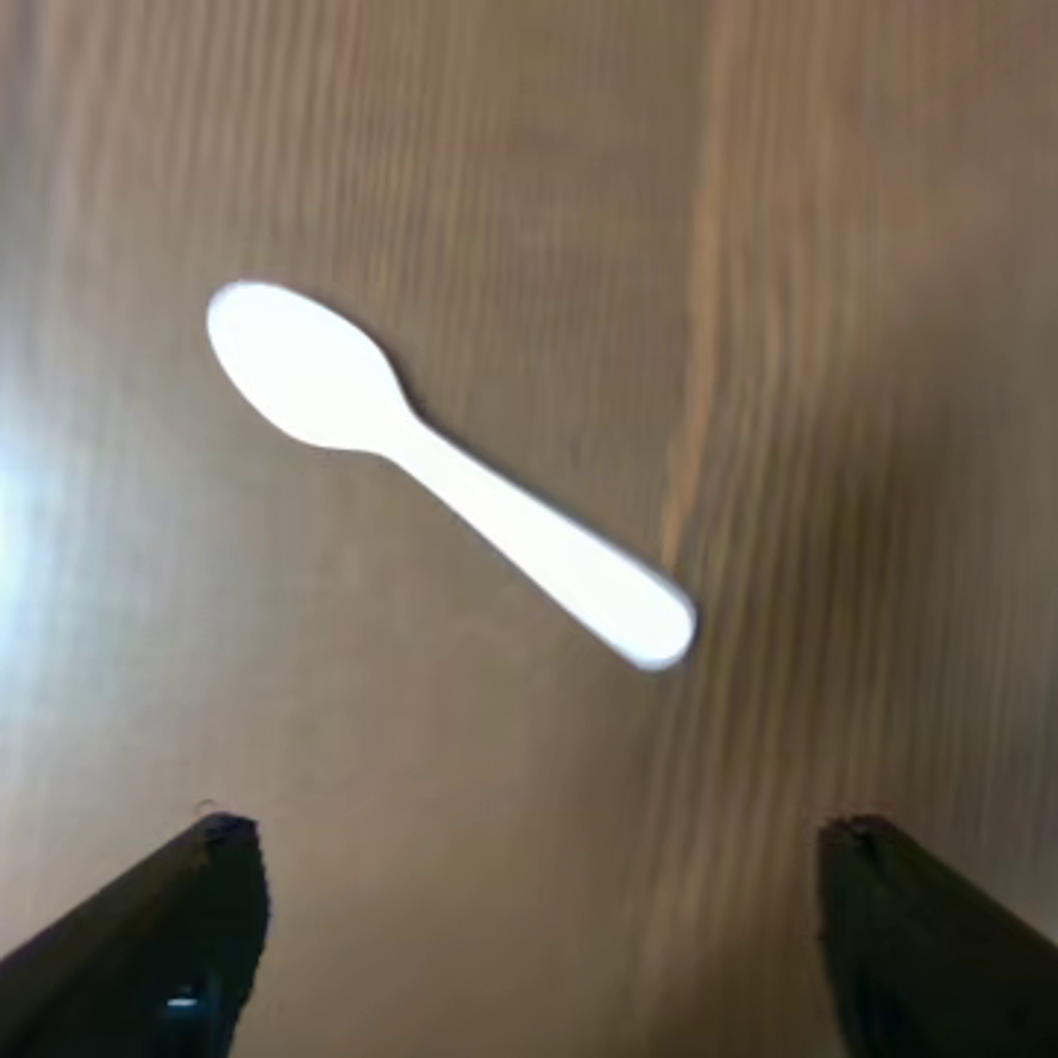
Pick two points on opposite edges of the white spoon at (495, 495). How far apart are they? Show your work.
Real size: about 16.3 cm
Opposite edges: (210, 306), (692, 627)
Apparent size = sqrt((692 - 210)^2 + (627 - 306)^2) = 579 px
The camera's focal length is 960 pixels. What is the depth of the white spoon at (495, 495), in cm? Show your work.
Distance from the camera = focal length * real size / apparent size = 960 * 16.3 / 579 = 27.0 cm
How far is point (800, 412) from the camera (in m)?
0.295
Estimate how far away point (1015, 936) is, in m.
0.067
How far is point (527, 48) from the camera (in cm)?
27.0
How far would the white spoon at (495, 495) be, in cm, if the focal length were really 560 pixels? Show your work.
Distance from the camera = focal length * real size / apparent size = 560 * 16.3 / 579 = 15.8 cm
